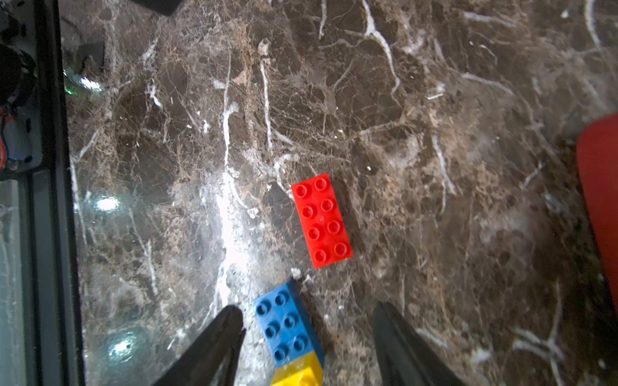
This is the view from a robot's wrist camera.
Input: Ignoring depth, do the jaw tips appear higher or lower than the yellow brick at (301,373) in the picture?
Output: higher
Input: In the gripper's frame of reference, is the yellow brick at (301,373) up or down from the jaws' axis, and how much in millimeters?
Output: down 74 mm
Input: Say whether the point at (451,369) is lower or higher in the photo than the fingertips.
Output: lower
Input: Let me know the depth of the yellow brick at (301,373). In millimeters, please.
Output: 141 mm
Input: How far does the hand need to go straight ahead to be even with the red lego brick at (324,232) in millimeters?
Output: 73 mm
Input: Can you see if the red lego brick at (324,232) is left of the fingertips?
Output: no
